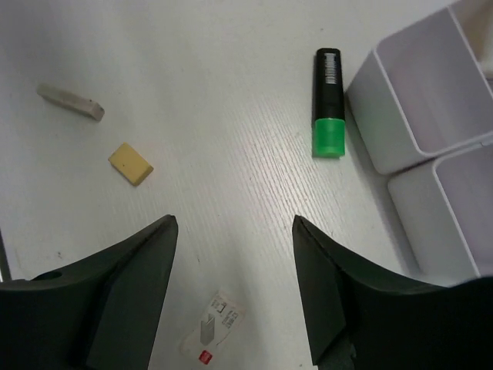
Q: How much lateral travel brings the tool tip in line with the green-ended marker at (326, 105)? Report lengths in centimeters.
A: right: 7.8 cm
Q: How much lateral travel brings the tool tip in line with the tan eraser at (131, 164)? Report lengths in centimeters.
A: left: 9.5 cm
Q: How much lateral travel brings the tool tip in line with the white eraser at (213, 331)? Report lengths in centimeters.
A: left: 2.0 cm
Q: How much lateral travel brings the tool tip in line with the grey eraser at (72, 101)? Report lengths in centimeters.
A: left: 14.9 cm
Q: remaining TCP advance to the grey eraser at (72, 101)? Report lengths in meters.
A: 0.144 m
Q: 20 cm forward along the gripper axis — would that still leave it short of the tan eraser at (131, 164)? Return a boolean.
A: false
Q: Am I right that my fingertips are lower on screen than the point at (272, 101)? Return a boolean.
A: true
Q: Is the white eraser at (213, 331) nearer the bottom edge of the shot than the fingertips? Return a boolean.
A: true
